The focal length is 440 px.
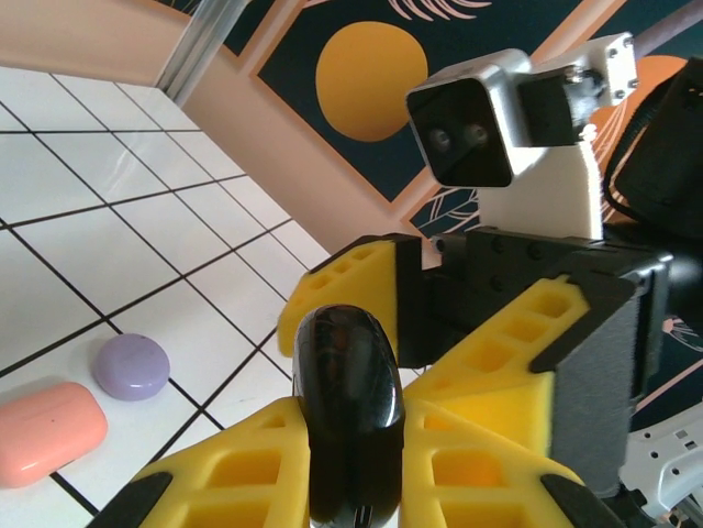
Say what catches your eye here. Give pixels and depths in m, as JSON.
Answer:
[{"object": "lavender case", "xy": [132, 366], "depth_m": 0.292}, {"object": "black charging case", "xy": [346, 396], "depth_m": 0.077}, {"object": "coral-pink case", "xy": [44, 432], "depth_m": 0.229}]

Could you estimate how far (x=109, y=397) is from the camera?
0.940 ft

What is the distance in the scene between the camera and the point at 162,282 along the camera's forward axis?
0.395m

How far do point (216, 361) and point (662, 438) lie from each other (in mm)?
409

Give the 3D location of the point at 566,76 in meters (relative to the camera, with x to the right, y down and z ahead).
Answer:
(0.065, -0.057, 0.128)

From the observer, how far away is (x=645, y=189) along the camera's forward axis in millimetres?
181

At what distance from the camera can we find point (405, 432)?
0.077 metres

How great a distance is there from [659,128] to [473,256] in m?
0.091

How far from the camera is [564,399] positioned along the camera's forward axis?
100mm

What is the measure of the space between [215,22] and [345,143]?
28.0 cm

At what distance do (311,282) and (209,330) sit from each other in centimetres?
24.5

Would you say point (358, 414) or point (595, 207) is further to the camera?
point (595, 207)

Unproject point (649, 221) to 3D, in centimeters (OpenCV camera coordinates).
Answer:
(12.7, -1.9, 18.2)

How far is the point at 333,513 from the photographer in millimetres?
79

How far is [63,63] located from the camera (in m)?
0.532

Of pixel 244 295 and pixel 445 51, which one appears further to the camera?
pixel 445 51

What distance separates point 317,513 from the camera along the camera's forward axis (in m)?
0.080

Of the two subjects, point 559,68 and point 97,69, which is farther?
point 97,69
